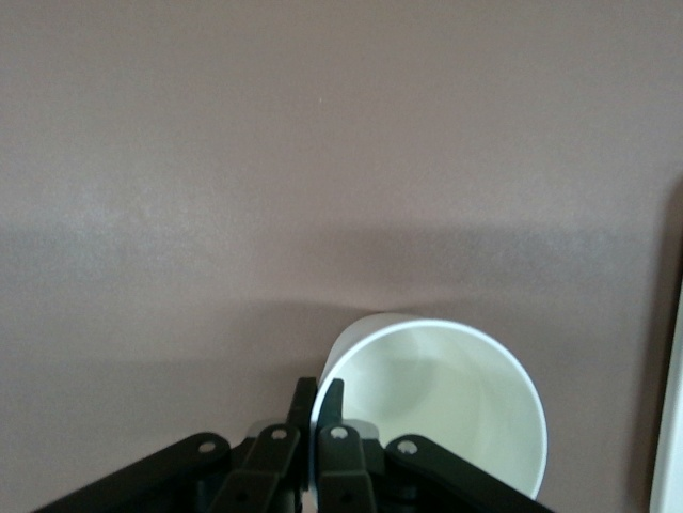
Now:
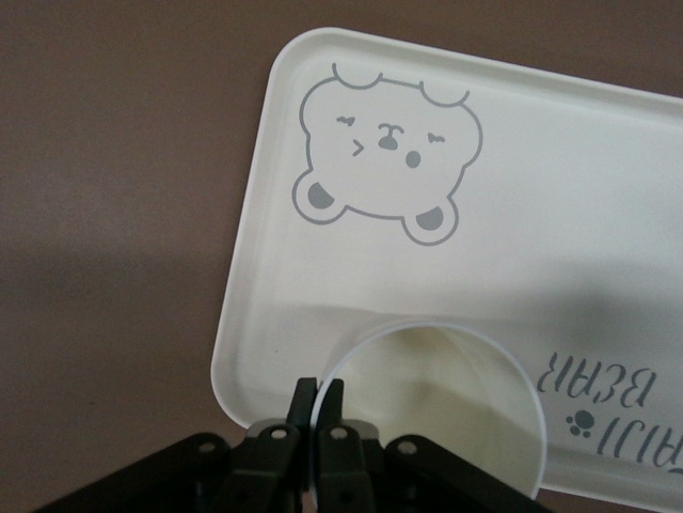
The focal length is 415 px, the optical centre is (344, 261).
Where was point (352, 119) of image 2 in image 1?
out of view
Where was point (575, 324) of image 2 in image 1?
out of view
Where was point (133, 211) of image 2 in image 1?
[542, 357]
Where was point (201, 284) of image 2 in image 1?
[614, 425]
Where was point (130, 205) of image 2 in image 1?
[539, 351]
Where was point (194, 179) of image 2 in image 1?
[602, 316]
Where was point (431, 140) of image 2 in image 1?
out of view
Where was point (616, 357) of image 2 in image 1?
out of view
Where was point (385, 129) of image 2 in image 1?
out of view
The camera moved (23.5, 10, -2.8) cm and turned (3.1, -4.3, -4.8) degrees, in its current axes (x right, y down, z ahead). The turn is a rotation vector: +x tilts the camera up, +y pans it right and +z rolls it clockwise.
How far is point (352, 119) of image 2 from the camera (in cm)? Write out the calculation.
In image 1: out of view, so can't triangulate
Depth ≈ 23.1 cm
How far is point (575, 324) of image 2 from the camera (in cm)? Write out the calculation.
In image 1: out of view, so can't triangulate
Depth ≈ 23.1 cm
